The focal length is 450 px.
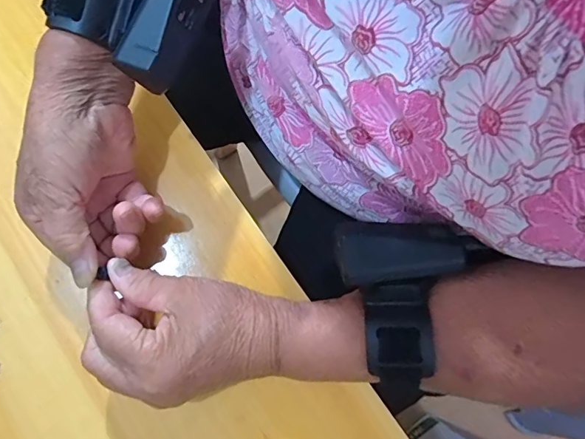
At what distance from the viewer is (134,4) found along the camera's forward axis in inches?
9.57

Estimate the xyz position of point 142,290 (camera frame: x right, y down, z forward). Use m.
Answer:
(-0.093, 0.044, 0.271)

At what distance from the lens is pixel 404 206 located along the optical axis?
30.5 cm

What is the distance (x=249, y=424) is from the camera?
0.31 metres

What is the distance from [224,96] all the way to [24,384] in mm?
287

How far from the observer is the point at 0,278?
0.31m

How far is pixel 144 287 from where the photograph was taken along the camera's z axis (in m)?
0.27

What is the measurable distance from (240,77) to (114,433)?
0.890ft

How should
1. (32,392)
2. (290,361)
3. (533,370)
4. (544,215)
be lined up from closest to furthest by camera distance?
1. (544,215)
2. (533,370)
3. (290,361)
4. (32,392)

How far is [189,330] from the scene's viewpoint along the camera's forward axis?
255 millimetres

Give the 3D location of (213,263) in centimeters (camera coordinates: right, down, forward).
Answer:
(-5.8, 3.2, 32.6)

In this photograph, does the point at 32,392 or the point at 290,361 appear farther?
the point at 32,392

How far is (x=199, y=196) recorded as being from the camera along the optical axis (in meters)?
0.34

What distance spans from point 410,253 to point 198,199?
161 millimetres

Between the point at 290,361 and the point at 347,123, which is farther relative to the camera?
the point at 290,361

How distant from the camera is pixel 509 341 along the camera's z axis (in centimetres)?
24.4

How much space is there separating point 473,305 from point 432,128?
0.10 meters

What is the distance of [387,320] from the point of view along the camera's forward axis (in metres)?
0.26

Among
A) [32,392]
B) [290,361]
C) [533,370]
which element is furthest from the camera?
[32,392]

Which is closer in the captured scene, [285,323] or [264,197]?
[285,323]

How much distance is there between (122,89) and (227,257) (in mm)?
136

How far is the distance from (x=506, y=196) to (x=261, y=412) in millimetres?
213

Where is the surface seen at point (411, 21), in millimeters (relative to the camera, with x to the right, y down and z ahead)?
(49, -83, 193)
